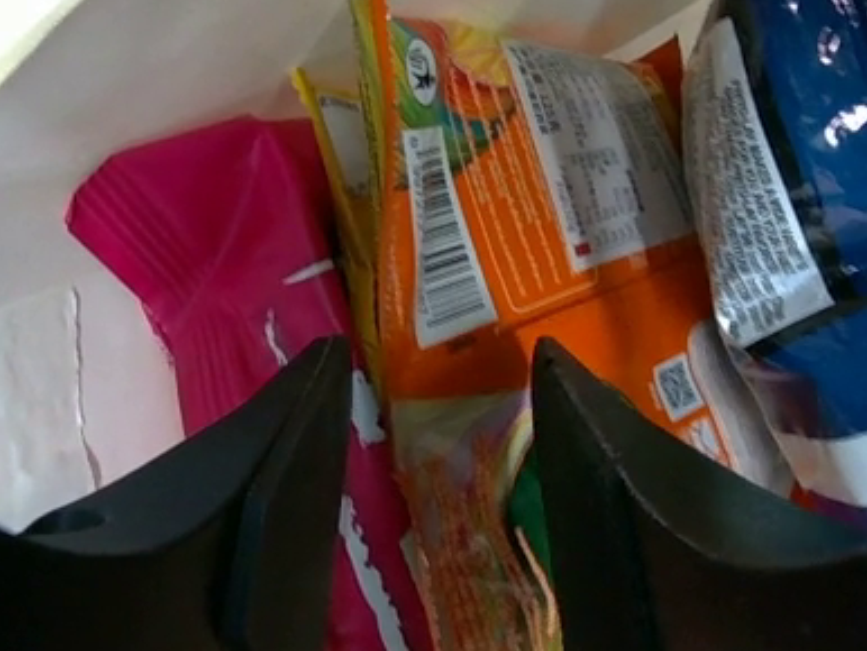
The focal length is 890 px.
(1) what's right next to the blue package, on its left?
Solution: an orange package with a barcode on it is just to the left of the blue one.
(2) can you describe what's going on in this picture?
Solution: two dark gripper jaws are reaching toward a bunch of shiny packages that seem to sit inside a white container. there's a magenta package on the left, an orange one with a barcode in the middle and a blue one on the right. a bit of yellow packaging also peeks out behind the orange one.
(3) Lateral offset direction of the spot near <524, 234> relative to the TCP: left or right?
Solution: Confirmed: right.
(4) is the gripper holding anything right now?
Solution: it doesn't look like it's gripping anything firmly; the jaws are open, with part of a see-through package showing between them.
